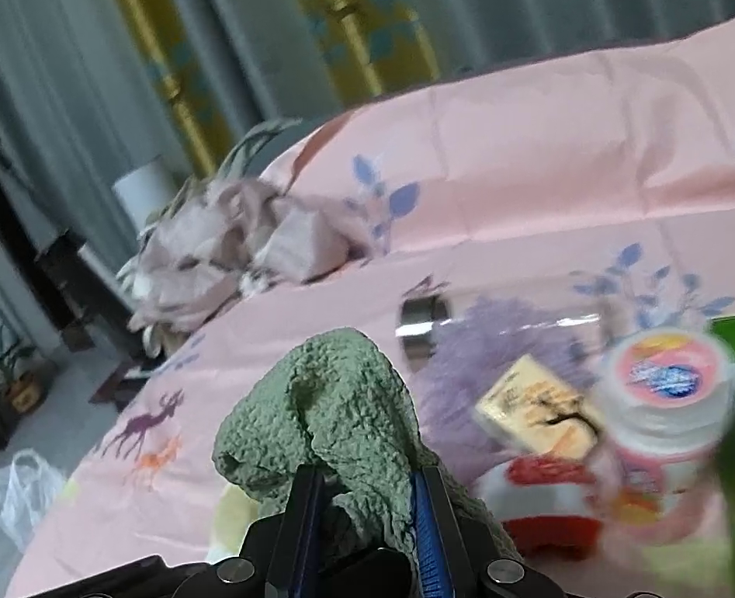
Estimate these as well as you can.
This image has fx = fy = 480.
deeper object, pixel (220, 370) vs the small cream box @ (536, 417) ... pixel (220, 370)
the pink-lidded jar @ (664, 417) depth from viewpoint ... 6.2 inches
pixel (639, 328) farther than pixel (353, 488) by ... 9.4 inches
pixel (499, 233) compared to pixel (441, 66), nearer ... pixel (499, 233)
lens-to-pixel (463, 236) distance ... 25.1 inches
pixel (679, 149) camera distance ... 18.5 inches
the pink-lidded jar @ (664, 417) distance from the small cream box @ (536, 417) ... 4.5 inches
